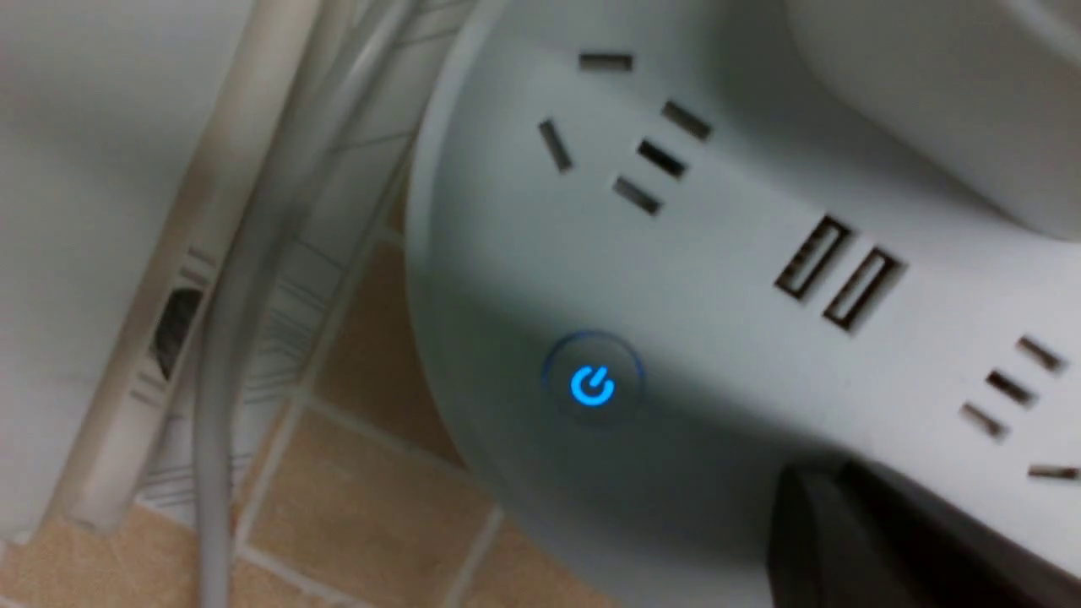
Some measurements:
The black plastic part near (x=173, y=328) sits 0.135 m from the camera.
